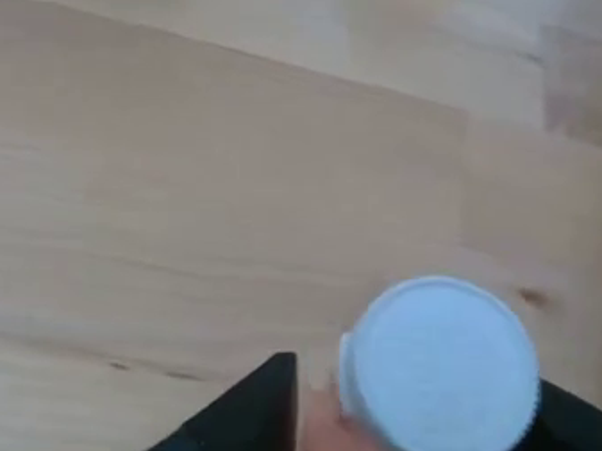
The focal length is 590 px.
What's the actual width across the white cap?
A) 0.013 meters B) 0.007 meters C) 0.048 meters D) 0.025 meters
D
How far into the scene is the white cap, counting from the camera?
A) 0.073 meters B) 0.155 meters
A
